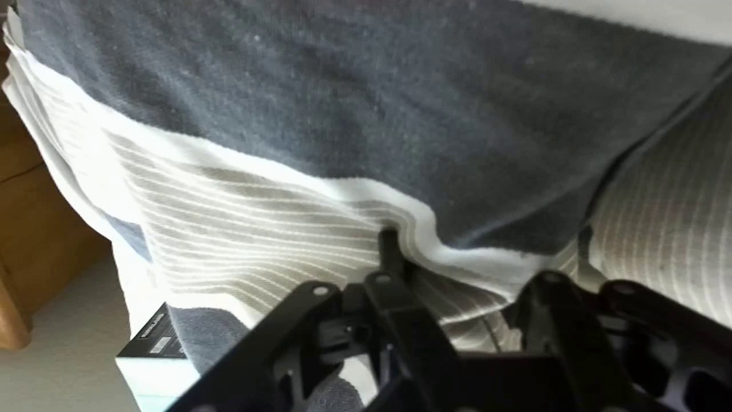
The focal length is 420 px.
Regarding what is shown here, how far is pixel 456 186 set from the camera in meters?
0.125

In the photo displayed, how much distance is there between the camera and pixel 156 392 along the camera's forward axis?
0.510 meters

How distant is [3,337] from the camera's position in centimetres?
79.5

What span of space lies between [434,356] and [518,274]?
0.062 metres

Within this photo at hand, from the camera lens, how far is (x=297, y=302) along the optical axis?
0.112m

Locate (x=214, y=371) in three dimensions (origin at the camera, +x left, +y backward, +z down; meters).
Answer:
(0.033, -0.088, 0.034)

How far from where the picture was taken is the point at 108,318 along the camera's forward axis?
94.1cm

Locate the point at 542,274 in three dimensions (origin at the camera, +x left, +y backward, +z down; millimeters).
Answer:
(-52, -128, 20)

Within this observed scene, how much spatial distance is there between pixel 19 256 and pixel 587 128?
3.280 feet

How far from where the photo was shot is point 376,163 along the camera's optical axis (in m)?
0.133

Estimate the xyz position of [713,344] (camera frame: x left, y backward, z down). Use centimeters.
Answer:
(-7.9, -9.6, 3.1)

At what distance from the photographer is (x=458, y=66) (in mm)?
111

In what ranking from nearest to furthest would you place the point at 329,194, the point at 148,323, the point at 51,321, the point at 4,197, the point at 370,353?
the point at 370,353, the point at 329,194, the point at 148,323, the point at 4,197, the point at 51,321

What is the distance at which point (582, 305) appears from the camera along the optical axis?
0.347ft

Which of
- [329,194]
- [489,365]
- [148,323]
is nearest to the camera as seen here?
[489,365]

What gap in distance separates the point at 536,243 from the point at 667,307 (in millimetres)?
36

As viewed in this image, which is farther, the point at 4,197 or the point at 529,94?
the point at 4,197

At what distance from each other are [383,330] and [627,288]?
0.072 m

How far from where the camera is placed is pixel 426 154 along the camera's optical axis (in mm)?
124

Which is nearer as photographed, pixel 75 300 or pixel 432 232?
pixel 432 232

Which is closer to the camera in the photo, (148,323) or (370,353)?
(370,353)

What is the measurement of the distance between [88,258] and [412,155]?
3.734ft

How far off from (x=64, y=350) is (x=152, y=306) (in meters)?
0.422
